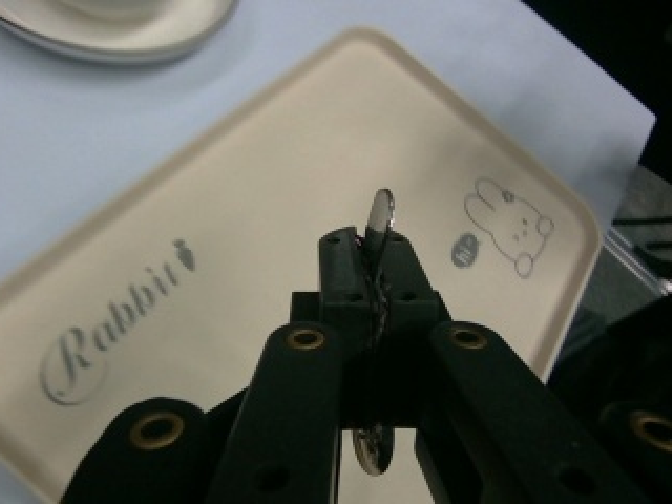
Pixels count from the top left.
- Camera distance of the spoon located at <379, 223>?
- 11.2 cm
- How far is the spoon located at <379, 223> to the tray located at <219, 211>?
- 18.4 cm
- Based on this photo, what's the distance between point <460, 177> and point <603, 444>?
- 31.6 cm
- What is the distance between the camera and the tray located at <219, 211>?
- 27.6 cm
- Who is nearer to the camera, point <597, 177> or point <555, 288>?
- point <555, 288>
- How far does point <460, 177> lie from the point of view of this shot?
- 35.8 cm
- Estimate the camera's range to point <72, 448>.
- 20.3 cm
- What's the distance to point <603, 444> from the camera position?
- 6.0 cm
